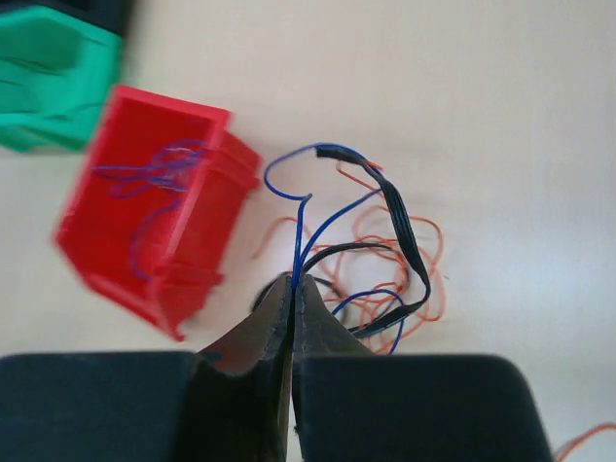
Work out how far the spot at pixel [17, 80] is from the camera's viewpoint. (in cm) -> Approx. 45.9 centimeters.
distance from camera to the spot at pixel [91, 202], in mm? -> Approx. 321 millimeters.
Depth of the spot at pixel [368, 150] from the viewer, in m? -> Approx. 0.308 meters.
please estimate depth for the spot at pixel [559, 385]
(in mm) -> Approx. 236 millimeters.
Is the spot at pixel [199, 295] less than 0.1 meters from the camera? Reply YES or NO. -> NO.
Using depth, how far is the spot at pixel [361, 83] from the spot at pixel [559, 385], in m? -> Approx. 0.262 meters.
